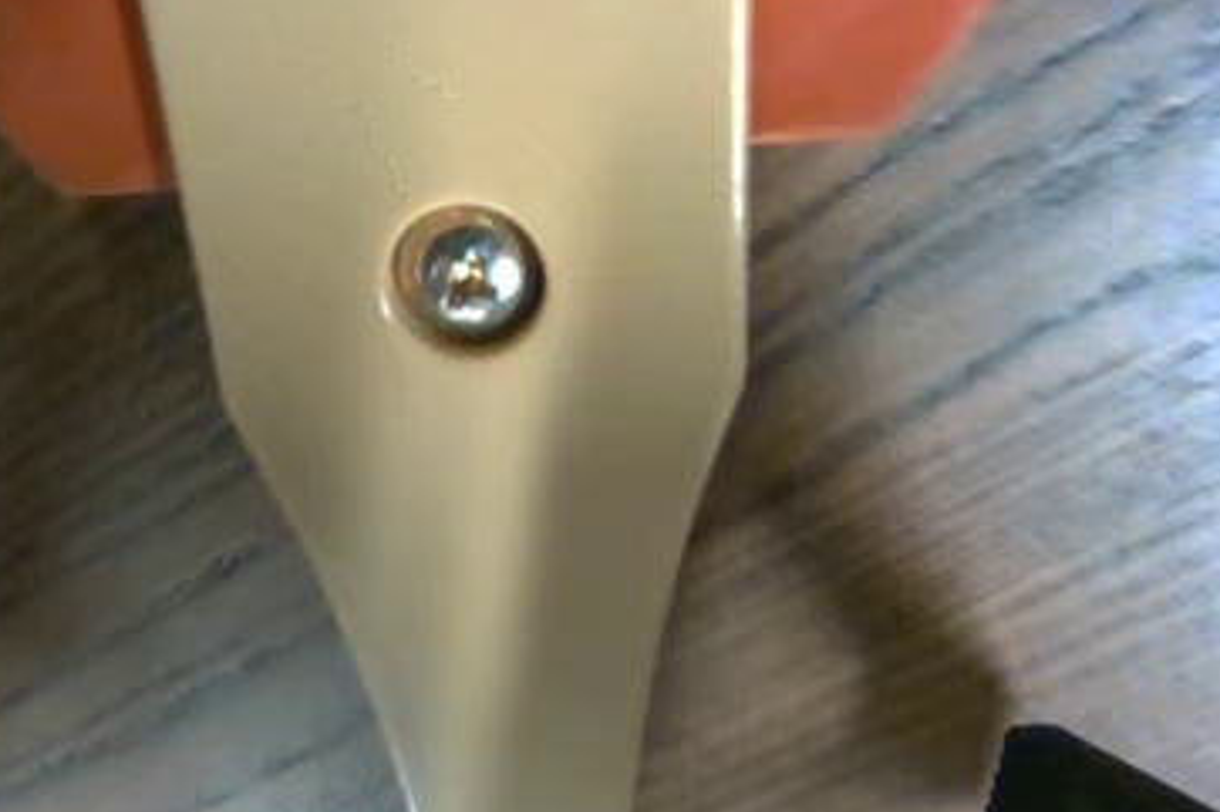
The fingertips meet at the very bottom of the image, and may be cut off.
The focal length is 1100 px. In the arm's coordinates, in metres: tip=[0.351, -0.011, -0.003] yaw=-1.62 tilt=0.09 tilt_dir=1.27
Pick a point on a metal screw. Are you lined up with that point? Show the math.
Metal screw: pixel (470, 277)
Going straight down, the gripper lands at: (453, 775)
Offset right in the image ~ 0.002 m
Offset up in the image ~ 0.048 m
Image right, in the arm's axes = (cos(yaw), sin(yaw)) = (cos(-1.62), sin(-1.62)) = (-0.049, -0.999)
Image up, in the arm's axes = (-sin(yaw), cos(yaw)) = (0.999, -0.049)
Move = offset right * image right + offset up * image up = 0.002 * (-0.049, -0.999) + 0.048 * (0.999, -0.049) = (0.048, -0.004) m
New position = tip + move = (0.351, -0.011) + (0.048, -0.004) = (0.399, -0.015) m
Distance to move = sqrt(0.048**2 + (-0.004)**2) = 0.048 m
Lined up (within 0.02 m)? 0.048 >= 0.02, so no
